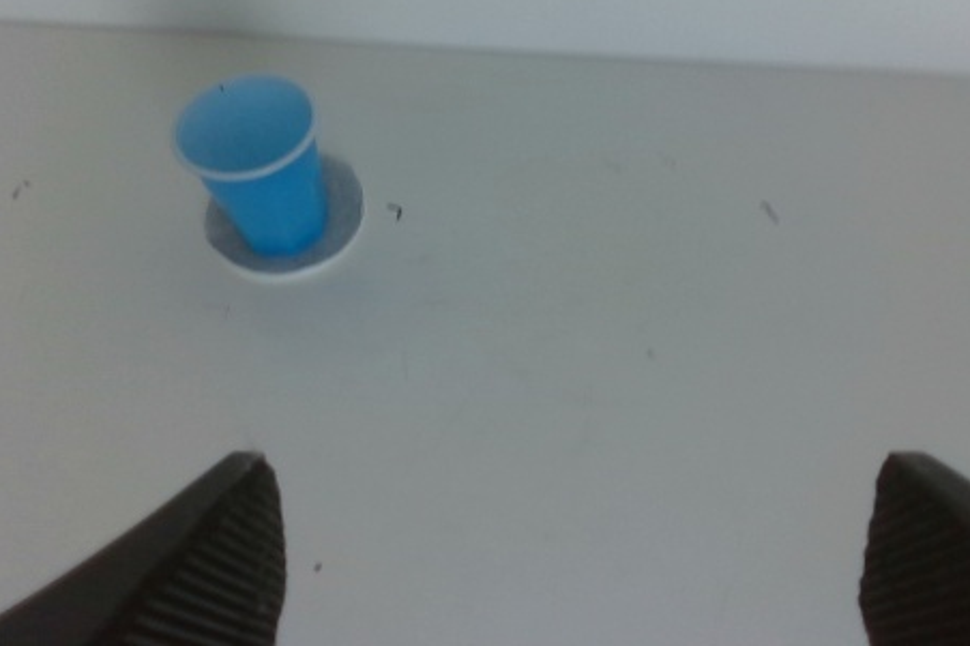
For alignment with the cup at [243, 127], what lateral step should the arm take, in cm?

left by 14.7

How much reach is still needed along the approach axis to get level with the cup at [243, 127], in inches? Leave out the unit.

14.4

